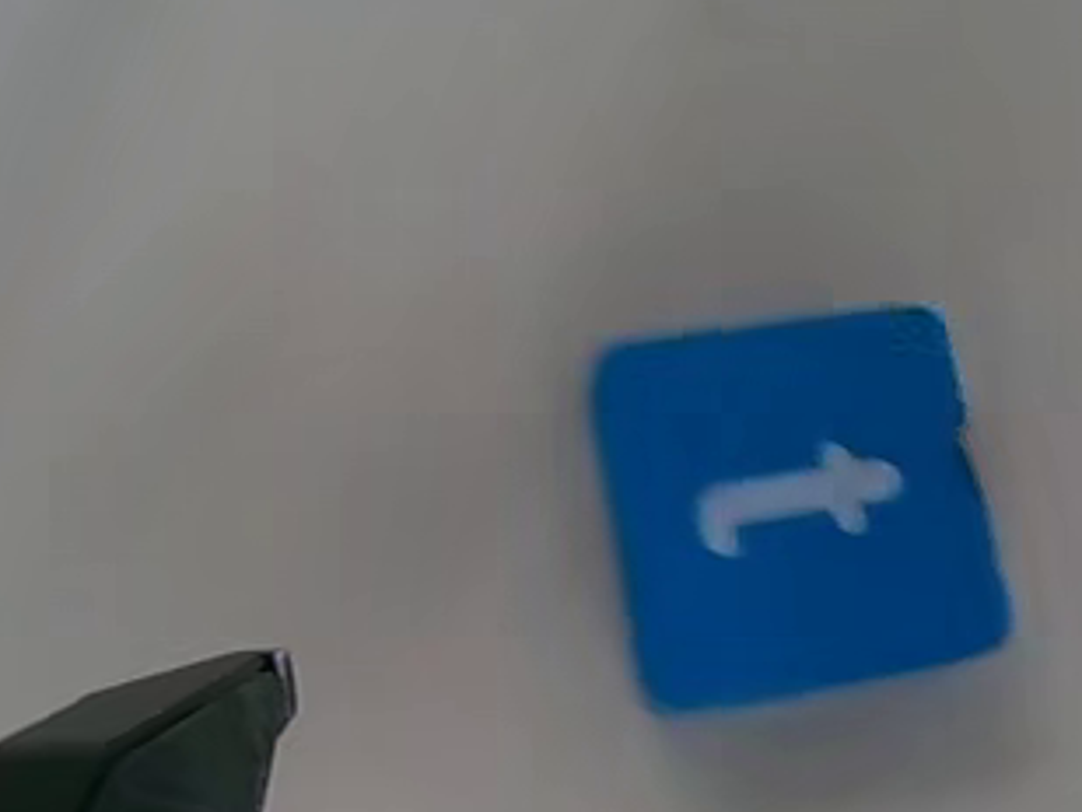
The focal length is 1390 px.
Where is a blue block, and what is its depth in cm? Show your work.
Location: (803, 530)
Endpoints: (769, 328), (831, 683)
Size in the image = √((831 - 769)² + (683 - 328)²) = 360 px
Actual size ≈ 3.3 cm
Depth = focal length · actual size / size in the image = 1390 · 3.3 / 360 = 12.7 cm
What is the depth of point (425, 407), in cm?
13.5
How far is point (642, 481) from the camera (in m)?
0.124
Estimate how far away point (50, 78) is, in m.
0.141
